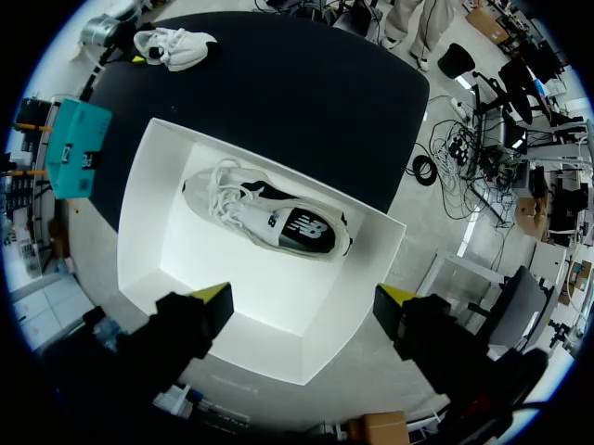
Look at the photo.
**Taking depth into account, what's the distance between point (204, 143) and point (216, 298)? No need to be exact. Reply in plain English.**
Point (204, 143) and point (216, 298) sit about 303 mm from each other.

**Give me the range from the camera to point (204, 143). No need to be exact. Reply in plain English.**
Seen from the camera, point (204, 143) lies at a depth of 298 mm.

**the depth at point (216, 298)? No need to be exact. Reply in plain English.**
From where the picture was taken, point (216, 298) is about 85 mm away.

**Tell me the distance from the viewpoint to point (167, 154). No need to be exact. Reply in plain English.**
The distance between the lens and point (167, 154) is 266 mm.

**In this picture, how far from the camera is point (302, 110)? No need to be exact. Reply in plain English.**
The distance from the camera to point (302, 110) is 326 mm.

